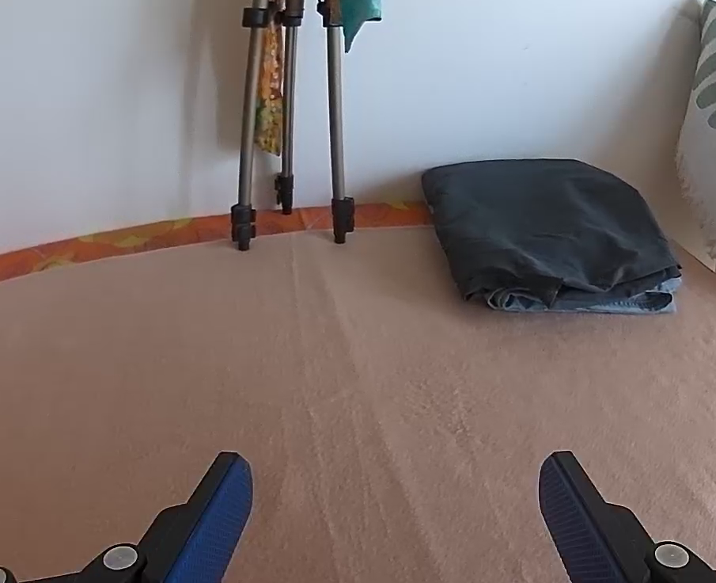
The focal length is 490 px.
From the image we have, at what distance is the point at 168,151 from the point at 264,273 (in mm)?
202

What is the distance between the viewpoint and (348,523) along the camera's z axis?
0.241 m

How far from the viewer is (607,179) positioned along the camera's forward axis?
1.648 feet

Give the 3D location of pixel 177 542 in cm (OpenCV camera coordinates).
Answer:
(-3.5, 4.5, 7.7)

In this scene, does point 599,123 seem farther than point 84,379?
Yes

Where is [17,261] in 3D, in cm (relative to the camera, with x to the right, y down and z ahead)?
(-41.0, -4.4, 48.0)

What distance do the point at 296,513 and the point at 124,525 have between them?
100 millimetres

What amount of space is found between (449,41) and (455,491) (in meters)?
0.495

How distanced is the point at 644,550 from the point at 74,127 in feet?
1.931

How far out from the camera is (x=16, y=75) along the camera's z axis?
0.400m

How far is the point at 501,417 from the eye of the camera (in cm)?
30.9

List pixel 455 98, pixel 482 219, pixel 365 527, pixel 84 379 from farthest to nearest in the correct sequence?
pixel 455 98 → pixel 482 219 → pixel 84 379 → pixel 365 527

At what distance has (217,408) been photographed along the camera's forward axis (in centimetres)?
30.7

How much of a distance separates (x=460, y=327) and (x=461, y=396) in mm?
81

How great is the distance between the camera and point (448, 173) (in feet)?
1.828

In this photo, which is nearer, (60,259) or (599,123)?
(60,259)

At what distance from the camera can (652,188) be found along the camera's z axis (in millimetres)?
675

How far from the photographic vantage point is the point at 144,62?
0.446m

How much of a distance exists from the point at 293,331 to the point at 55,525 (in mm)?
228

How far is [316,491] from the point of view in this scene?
0.257m

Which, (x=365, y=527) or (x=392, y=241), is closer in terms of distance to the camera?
(x=365, y=527)

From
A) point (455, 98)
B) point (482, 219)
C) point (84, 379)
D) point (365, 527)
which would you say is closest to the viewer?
point (365, 527)

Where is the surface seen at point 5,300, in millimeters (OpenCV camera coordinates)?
(-367, 1, 407)
